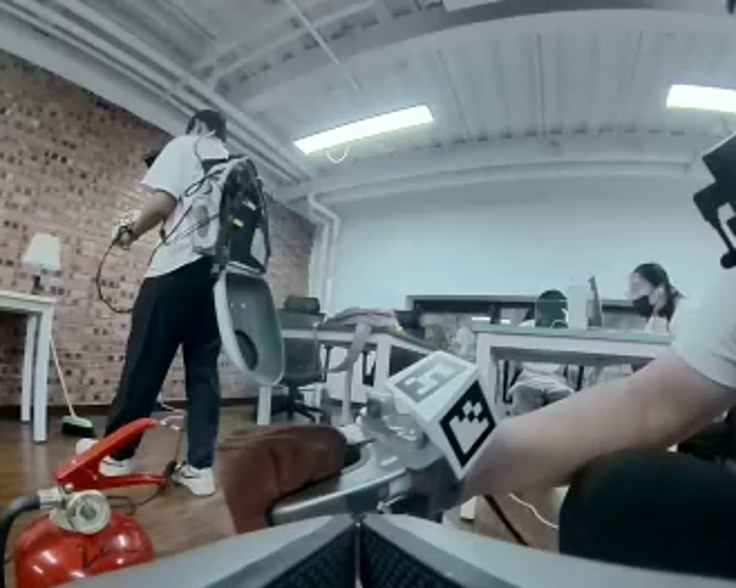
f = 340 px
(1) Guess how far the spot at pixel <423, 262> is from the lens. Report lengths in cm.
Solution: 326.1 cm.
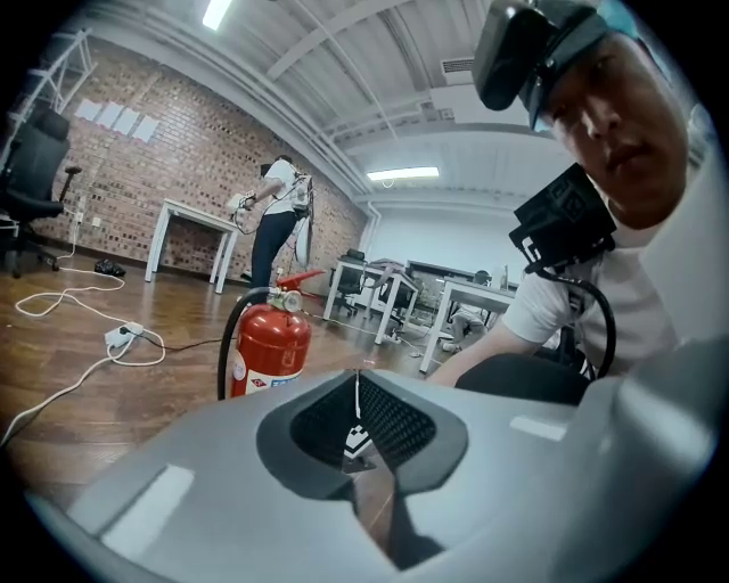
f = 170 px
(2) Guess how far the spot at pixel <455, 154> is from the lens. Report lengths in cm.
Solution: 188.6 cm.
